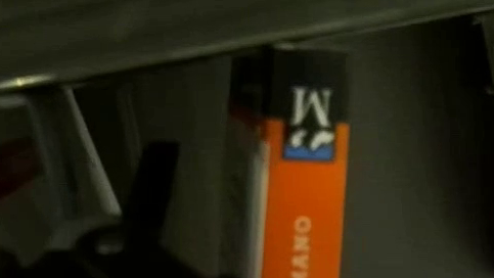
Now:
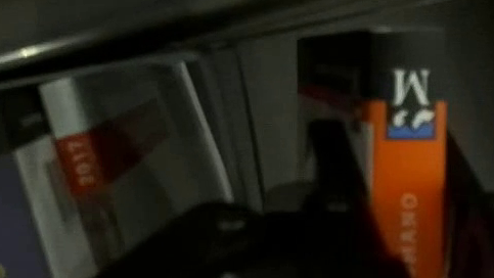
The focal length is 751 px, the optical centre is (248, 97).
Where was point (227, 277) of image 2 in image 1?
on the gripper
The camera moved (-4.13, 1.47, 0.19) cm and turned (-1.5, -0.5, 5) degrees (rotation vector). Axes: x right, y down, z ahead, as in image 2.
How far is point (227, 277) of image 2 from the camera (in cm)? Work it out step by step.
Match in image 1: it moves with the camera, so can't triangulate
Depth by eye ~ 11.2 cm
